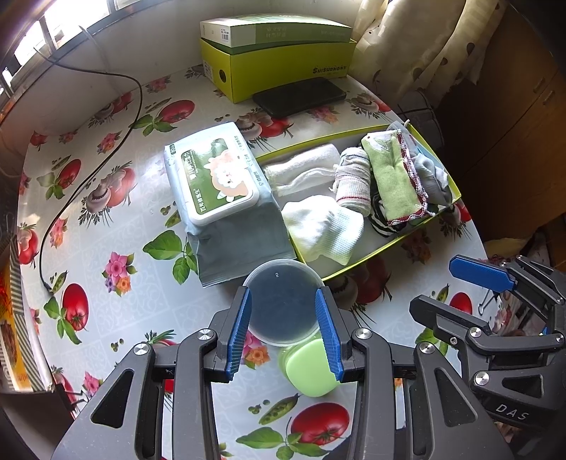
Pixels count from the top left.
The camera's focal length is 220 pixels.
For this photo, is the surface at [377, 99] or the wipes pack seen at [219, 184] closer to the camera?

The wipes pack seen at [219, 184] is the nearer one.

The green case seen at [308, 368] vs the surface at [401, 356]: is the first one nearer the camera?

no

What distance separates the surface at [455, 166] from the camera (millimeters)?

I'd say 688mm.

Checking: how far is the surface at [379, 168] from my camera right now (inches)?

8.6in from the camera.

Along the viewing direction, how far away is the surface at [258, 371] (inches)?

It's about 7.7in away.

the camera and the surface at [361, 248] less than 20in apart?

yes

